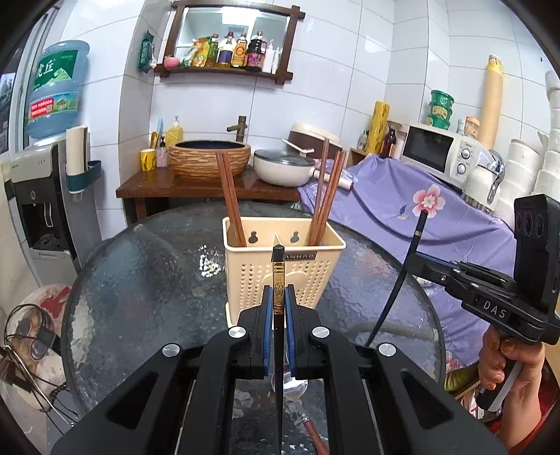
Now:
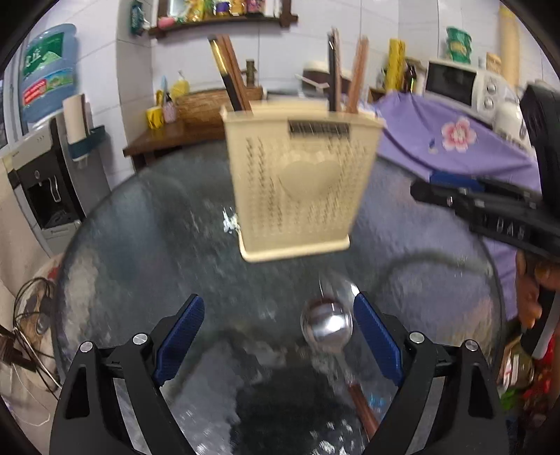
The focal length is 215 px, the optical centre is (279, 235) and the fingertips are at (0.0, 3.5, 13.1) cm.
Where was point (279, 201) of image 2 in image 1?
[260, 296]
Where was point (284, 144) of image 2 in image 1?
[268, 266]
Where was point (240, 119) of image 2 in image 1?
[238, 249]
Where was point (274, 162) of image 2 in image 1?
[259, 276]
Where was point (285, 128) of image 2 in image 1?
[269, 256]
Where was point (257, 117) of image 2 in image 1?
[250, 249]
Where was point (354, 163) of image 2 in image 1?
[317, 274]
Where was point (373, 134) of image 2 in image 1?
[334, 254]
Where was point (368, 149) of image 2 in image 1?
[329, 263]
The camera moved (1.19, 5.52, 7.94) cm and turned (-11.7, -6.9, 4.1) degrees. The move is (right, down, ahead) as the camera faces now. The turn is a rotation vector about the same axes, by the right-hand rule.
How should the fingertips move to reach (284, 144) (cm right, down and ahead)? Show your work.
Same point in image 1: (268, 266)
Lens distortion: too large to triangulate
Depth ≈ 15.5 cm
Right of the camera ≈ 0.4 cm
Down from the camera ≈ -7.0 cm
From the fingertips = (right, down, depth) - fingertips = (0.4, -7.0, 15.5) - (0.0, 3.5, 13.1) = (0.4, -10.5, 2.4) cm
If I closed now, would that point be between the fingertips? no
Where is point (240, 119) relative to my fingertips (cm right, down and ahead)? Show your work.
Same point in image 1: (238, 249)
Lens distortion: too large to triangulate
Depth ≈ 13.5 cm
Right of the camera ≈ -2.7 cm
Down from the camera ≈ -8.2 cm
From the fingertips = (right, down, depth) - fingertips = (-2.7, -8.2, 13.5) - (0.0, 3.5, 13.1) = (-2.7, -11.7, 0.4) cm
If I closed now, would that point be between the fingertips? no
